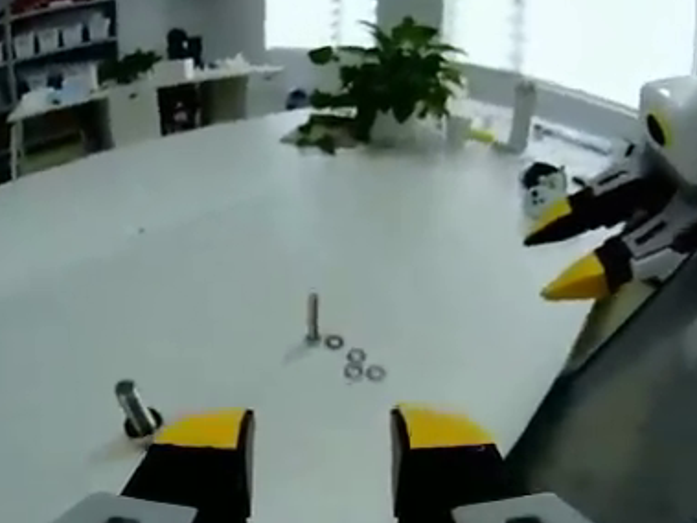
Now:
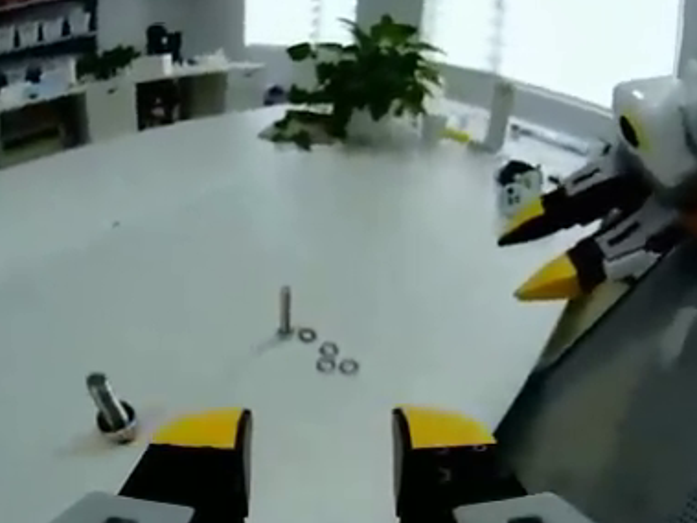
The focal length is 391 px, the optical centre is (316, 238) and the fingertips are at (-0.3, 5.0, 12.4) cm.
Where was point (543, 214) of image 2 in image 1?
[569, 214]
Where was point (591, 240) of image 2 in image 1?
[618, 239]
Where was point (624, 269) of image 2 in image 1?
[650, 269]
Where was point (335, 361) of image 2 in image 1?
[362, 368]
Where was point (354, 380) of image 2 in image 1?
[380, 386]
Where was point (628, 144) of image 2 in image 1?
[654, 143]
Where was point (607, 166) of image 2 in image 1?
[633, 167]
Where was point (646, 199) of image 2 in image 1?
[671, 198]
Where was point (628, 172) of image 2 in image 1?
[653, 172]
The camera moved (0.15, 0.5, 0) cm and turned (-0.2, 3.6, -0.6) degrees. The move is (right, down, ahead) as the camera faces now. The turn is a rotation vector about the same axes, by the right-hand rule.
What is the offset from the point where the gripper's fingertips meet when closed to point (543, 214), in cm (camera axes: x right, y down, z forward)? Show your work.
In image 1: (569, 214)
Lens distortion: too large to triangulate
Estimated depth ≈ 25.6 cm
Right of the camera ≈ 16.9 cm
Down from the camera ≈ -1.8 cm
From the fingertips = (right, down, depth) - fingertips = (16.9, -1.8, 25.6) - (-0.3, 5.0, 12.4) = (17.2, -6.8, 13.2) cm
Would the fingertips close on that exact spot? no
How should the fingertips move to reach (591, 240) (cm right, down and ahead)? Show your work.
In image 1: (618, 239)
Lens distortion: too large to triangulate
Estimated depth ≈ 21.2 cm
Right of the camera ≈ 18.2 cm
Down from the camera ≈ 0.1 cm
From the fingertips = (right, down, depth) - fingertips = (18.2, 0.1, 21.2) - (-0.3, 5.0, 12.4) = (18.5, -4.9, 8.8) cm
Would the fingertips close on that exact spot? no
